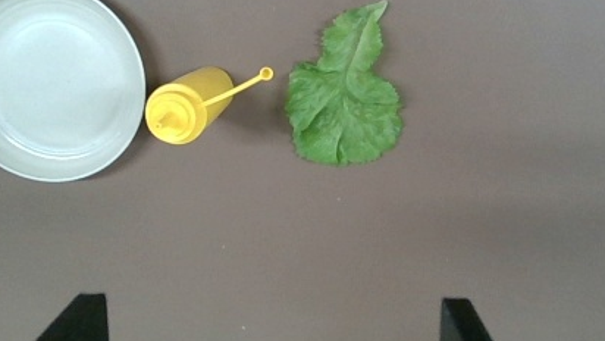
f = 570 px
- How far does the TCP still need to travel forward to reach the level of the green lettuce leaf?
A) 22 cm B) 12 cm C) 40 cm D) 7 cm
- C
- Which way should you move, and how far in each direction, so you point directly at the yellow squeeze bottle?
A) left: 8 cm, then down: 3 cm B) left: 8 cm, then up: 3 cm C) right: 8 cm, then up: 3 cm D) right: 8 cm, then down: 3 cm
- B
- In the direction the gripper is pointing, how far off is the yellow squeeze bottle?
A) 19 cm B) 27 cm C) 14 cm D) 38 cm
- B
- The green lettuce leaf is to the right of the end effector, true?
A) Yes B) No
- A
